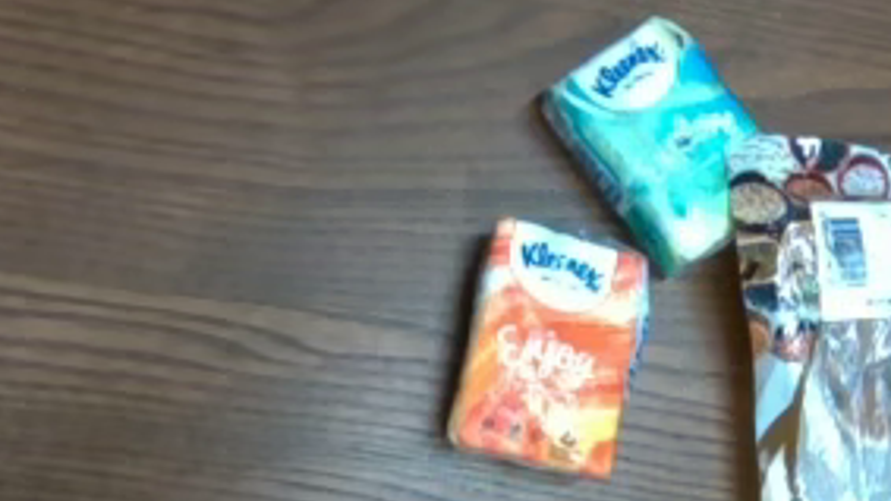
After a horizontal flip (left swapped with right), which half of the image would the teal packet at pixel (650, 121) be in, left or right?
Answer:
Left.
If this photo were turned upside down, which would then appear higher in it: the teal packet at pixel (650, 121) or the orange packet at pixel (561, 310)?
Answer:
The orange packet.
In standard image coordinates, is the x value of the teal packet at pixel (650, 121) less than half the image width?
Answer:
No.
